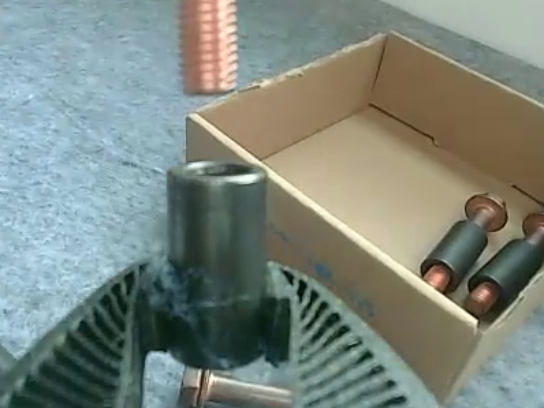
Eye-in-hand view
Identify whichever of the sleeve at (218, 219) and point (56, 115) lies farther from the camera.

point (56, 115)

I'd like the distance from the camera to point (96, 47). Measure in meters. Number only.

0.417

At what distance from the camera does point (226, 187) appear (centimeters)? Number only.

9.6

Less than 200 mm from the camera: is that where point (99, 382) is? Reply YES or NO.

YES

